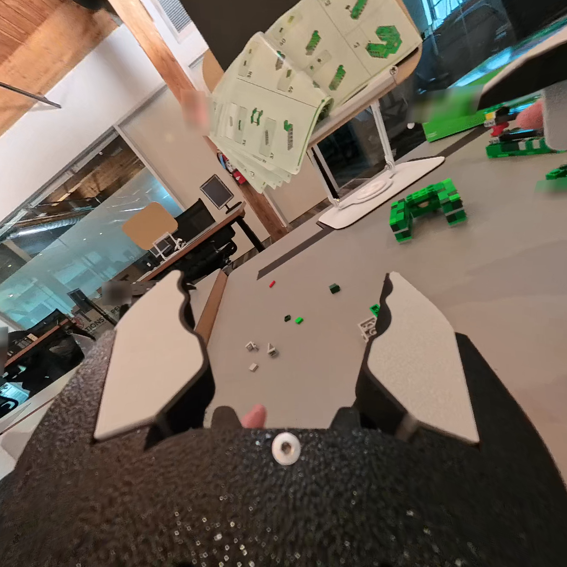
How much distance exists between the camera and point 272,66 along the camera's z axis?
1.226 feet

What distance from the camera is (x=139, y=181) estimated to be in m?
3.542

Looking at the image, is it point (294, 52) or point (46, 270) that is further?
point (46, 270)

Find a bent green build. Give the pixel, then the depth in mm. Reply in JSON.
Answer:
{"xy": [426, 207], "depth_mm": 298}

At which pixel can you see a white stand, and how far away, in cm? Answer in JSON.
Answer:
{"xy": [383, 190], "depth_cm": 46.1}

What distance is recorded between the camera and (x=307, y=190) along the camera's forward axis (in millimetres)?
3787

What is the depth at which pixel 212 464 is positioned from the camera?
47 millimetres

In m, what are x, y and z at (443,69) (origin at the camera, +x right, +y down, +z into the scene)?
(1.889, -2.523, 2.805)

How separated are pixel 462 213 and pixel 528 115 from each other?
102mm

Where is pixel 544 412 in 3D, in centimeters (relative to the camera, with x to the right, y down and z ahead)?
(12.3, 6.0, 11.2)

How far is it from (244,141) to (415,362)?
46.5 centimetres

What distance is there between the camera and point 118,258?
397.4 centimetres

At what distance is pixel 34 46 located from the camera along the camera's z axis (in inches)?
107.73

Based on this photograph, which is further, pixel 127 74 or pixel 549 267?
pixel 127 74

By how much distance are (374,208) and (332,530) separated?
0.453 metres

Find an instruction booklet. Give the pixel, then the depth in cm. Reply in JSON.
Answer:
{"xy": [275, 101], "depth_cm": 37.6}

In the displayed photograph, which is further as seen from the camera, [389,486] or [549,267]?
[549,267]

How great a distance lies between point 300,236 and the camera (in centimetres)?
56.4

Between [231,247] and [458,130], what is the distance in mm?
2295

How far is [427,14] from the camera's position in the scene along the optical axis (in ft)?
12.050
